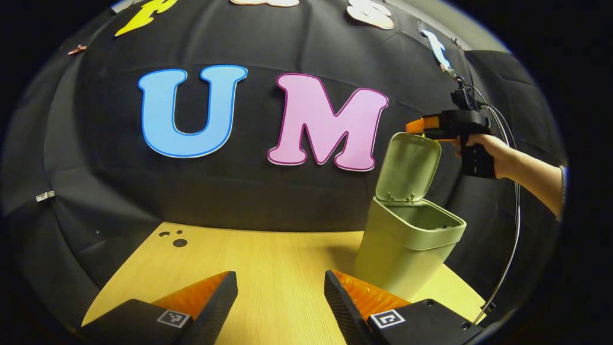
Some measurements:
- Which object has the greater depth, the green garbage bin at pixel (409, 241) or the wooden table at pixel (278, 268)?
- The wooden table.
- Would point (229, 64) be farther from the viewpoint than point (269, 231)? Answer yes or no.
- No.
- How much extra distance from the camera does point (271, 100) have compared with point (246, 308)?
- 0.165 meters.
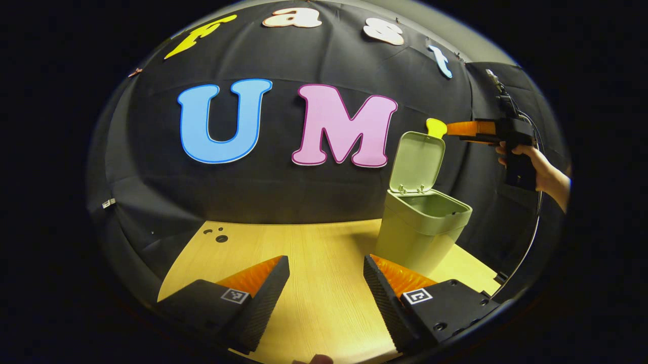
- Which object has the greater depth, the green desktop garbage bin at pixel (420, 230) or the wooden tabletop at pixel (314, 252)?
- The wooden tabletop.
- Would point (199, 129) be farther from the viewpoint than the black cloth wall at pixel (283, 192)? Answer yes or no.
- No.
- How much extra distance from the camera does point (353, 193) have compared with point (212, 110)?
- 0.276 meters.
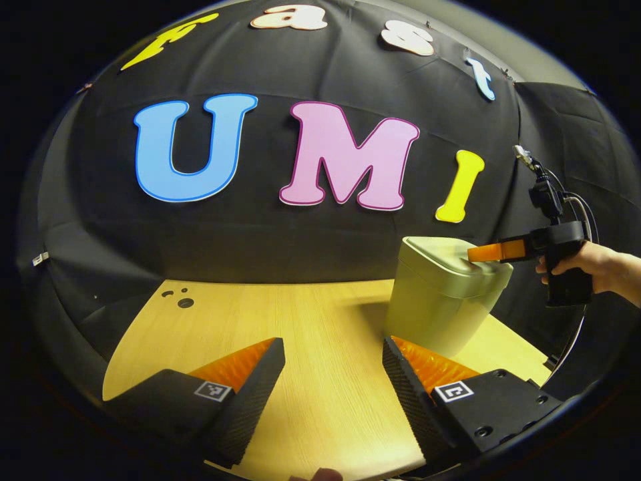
- Which object has the greater depth, the garbage bin at pixel (444, 293) or point (394, 224)?
- Point (394, 224).
- Would point (505, 218) be farther from the viewpoint than point (412, 282)? Answer yes or no.
- Yes.
- How much extra distance from the camera does point (227, 297) have compared with point (411, 310)?
- 0.204 meters.
